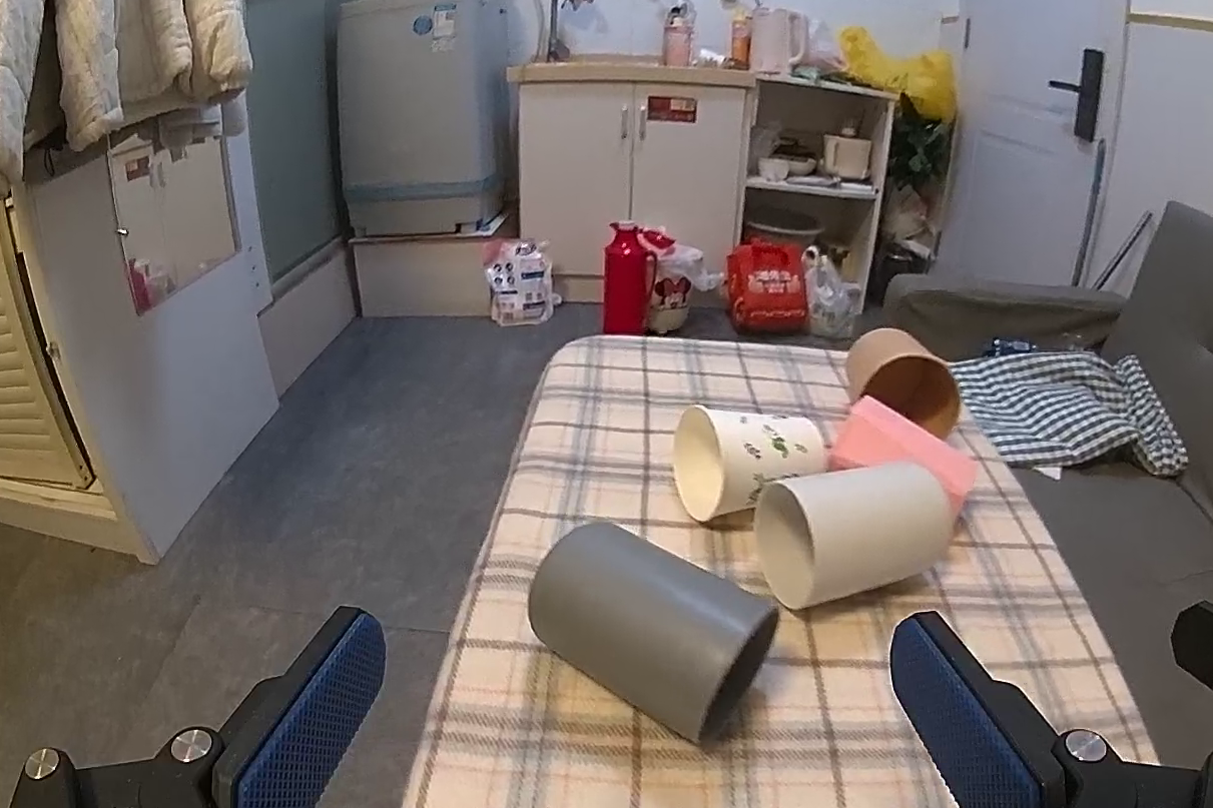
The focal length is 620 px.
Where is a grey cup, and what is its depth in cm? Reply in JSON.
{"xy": [661, 632], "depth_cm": 24.3}
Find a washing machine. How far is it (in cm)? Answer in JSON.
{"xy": [422, 54], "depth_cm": 146.9}
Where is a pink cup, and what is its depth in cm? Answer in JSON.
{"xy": [872, 438], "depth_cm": 38.5}
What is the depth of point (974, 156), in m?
1.723
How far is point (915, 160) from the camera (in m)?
1.804
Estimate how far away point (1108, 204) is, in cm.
109.0
